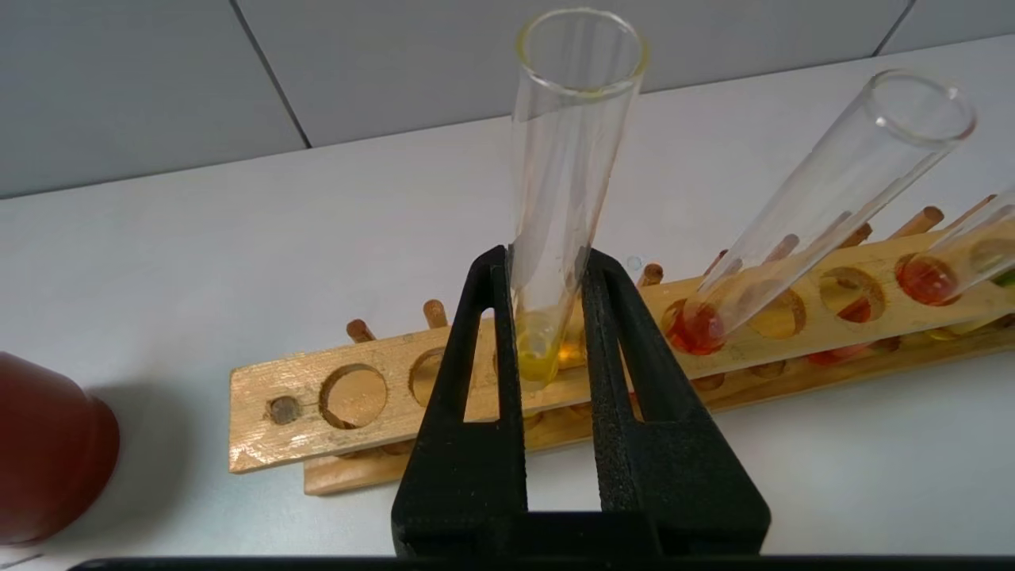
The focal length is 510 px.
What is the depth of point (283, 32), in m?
0.271
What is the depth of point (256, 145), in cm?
33.6
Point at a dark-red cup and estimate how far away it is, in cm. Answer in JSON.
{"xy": [47, 460], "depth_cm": 21.0}
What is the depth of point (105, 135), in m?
0.308
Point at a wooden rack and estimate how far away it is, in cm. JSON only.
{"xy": [262, 444], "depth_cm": 16.6}
